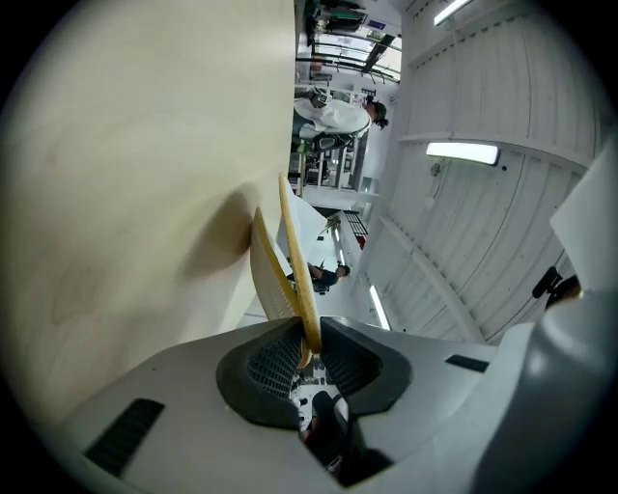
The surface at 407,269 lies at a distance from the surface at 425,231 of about eighty-six centimetres.
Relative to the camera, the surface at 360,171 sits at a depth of two hundred seventy-three centimetres.
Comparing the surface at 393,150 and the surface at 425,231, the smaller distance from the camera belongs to the surface at 425,231.
